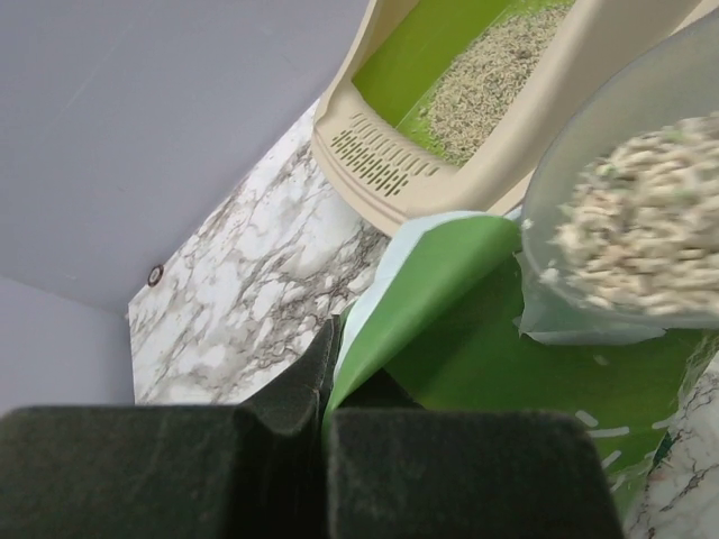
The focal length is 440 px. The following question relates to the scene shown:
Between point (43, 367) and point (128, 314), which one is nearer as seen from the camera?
point (43, 367)

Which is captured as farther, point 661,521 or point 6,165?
point 6,165

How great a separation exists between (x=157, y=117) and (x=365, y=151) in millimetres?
374

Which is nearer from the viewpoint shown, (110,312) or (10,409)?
(10,409)

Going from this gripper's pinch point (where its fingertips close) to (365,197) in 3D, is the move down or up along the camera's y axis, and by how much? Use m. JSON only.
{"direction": "up", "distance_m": 0.084}

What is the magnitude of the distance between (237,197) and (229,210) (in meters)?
0.025

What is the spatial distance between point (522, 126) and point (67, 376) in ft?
2.176

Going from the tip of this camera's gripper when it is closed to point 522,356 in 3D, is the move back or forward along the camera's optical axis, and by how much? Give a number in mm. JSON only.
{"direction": "back", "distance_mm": 22}

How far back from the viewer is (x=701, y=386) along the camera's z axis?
26.3 centimetres

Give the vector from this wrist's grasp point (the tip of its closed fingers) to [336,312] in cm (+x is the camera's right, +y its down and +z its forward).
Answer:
(-2.1, 2.1, 31.2)

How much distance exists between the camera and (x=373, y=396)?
0.084 metres

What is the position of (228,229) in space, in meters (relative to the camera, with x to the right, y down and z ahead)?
(-0.202, -0.068, 0.664)

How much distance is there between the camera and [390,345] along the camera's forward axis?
0.089 m

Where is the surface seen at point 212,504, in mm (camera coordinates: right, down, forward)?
(-11, 17, 33)

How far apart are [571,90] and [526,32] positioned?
0.230 metres

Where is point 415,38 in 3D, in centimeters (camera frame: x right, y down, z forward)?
(5.7, -25.8, 47.7)

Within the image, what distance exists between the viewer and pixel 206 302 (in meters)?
0.618

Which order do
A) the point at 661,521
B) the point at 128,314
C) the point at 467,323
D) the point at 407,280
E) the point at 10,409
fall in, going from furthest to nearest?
the point at 128,314, the point at 10,409, the point at 661,521, the point at 467,323, the point at 407,280

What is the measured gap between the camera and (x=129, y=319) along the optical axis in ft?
2.426

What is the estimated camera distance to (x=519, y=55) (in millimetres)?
425

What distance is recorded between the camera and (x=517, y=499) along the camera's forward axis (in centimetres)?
3.0

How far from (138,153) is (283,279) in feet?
0.994

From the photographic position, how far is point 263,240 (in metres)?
0.597

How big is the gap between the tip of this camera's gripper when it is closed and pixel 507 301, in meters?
0.055

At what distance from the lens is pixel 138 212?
684 millimetres

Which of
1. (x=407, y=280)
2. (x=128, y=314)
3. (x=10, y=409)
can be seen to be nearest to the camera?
(x=407, y=280)

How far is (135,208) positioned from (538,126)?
611mm
